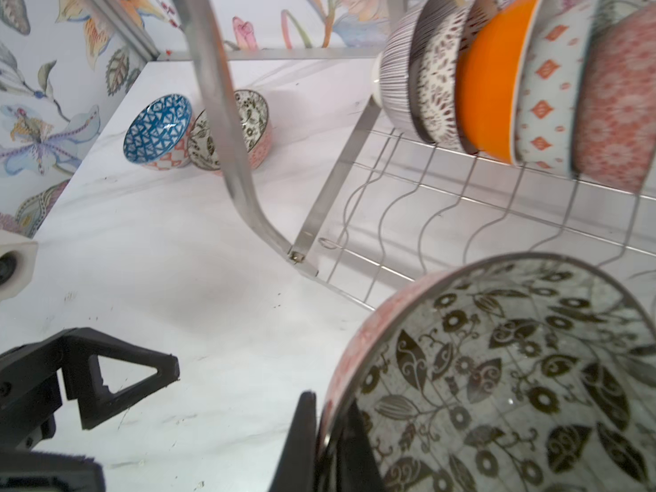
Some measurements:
Please tell me the depth of the black-patterned bowl at (508, 391) as seen from the camera. (in cm)
13.1 cm

The spot at (119, 488): less than 20 cm from camera? Answer yes or no.
no

Camera-to-spot at (232, 382) range, in cm?
31.0 cm

Are the camera and the spot at (31, 435) separated by more than 43 cm? Answer yes or no.
no

